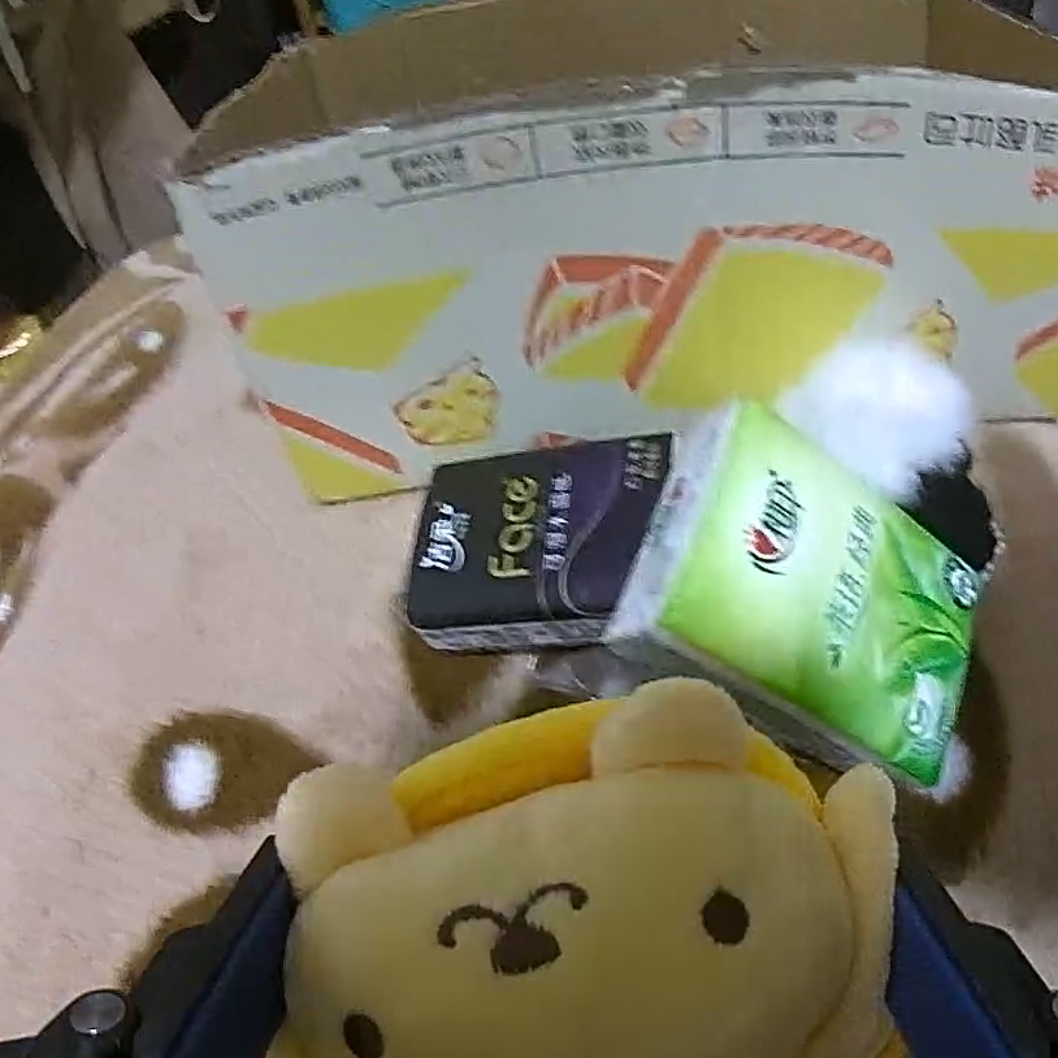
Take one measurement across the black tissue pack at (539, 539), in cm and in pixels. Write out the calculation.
True size ≈ 4.8 cm
Opposite edges: (532, 450), (548, 650)
Size in pixels = √((548 − 532)² + (650 − 450)²) = 201 px
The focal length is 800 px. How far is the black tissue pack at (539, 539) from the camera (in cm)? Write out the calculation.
Depth = focal length × true size / size in pixels = 800 × 4.8 / 201 = 19.1 cm
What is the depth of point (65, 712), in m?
0.206
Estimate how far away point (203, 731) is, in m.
0.194
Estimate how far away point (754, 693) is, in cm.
14.4
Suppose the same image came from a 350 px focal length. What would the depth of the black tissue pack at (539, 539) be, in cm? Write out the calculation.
Depth = focal length × true size / size in pixels = 350 × 4.8 / 201 = 8.4 cm
